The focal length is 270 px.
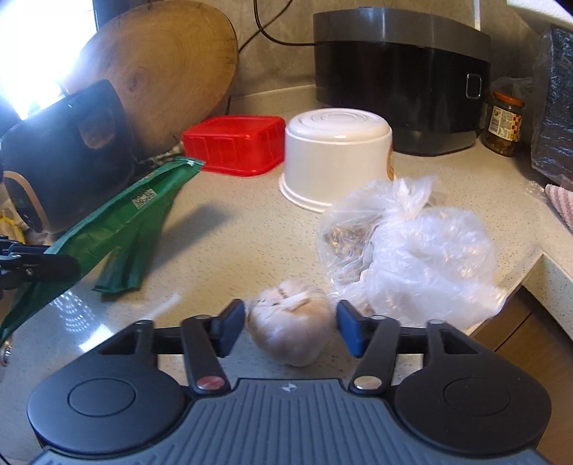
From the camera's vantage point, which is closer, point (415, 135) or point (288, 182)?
point (288, 182)

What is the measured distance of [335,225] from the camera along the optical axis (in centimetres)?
22.7

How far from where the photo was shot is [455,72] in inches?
10.07

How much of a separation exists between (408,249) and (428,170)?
21.7 centimetres

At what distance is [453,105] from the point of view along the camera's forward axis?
0.289m

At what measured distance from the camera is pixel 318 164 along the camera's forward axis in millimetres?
252

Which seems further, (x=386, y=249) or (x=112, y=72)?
(x=112, y=72)

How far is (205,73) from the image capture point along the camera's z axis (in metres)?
0.369

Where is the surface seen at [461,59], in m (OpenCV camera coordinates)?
(0.230, -0.247, 0.242)

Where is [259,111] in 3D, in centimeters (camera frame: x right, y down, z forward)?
(-7.1, -29.6, 55.3)

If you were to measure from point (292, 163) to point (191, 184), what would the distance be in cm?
15.5

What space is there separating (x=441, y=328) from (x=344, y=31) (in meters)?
0.413

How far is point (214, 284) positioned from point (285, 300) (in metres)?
0.100

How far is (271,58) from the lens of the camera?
1.639 feet

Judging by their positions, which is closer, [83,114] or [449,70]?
[83,114]

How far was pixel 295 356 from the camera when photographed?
0.121m

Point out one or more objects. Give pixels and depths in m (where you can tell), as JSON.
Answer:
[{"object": "white upturned bowl", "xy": [334, 153], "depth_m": 0.239}, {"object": "black cooker", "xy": [397, 71], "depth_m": 0.287}, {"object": "jar", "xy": [503, 123], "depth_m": 0.323}, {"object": "red plastic box", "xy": [232, 143], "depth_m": 0.323}, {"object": "crumpled clear plastic bag", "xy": [412, 250]}, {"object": "wooden board", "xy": [165, 71], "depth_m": 0.355}]

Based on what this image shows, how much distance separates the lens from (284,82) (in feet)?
1.791
